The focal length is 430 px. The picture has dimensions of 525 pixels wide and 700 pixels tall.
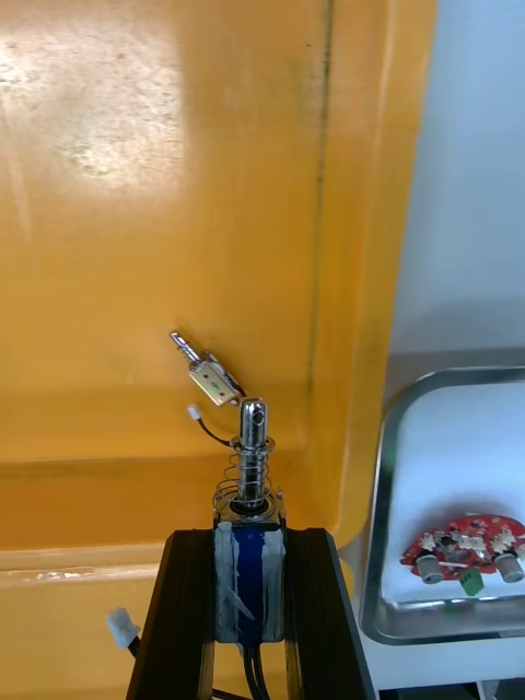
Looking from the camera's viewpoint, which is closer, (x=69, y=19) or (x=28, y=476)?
(x=69, y=19)

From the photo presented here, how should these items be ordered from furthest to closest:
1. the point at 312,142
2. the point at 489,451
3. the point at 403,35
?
the point at 489,451 → the point at 312,142 → the point at 403,35

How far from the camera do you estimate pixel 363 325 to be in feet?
0.601

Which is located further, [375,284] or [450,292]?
[450,292]

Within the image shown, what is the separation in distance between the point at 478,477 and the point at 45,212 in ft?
1.072

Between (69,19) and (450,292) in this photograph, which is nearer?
(69,19)

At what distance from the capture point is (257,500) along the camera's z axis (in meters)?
0.095

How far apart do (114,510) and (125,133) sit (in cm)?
20.6

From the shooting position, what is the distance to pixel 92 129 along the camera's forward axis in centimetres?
20.4

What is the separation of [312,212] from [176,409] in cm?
14.4

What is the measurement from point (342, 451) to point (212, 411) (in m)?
0.093

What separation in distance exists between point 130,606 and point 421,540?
0.779ft

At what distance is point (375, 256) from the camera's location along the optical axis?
0.171 metres

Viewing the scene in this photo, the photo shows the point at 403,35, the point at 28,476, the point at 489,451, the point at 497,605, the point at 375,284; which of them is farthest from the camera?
the point at 497,605

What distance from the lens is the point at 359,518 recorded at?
231 mm

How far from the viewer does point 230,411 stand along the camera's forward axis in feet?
0.901

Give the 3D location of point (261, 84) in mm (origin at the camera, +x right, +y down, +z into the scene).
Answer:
(5, -119, 200)

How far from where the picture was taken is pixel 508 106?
0.690 ft

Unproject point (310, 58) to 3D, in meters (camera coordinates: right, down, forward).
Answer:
(0.027, -0.129, 0.196)

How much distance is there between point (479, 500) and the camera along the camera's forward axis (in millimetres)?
316

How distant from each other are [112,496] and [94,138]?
0.658ft

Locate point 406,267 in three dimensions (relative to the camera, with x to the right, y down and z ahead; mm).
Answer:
(87, -41, 243)

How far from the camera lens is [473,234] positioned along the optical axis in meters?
0.236
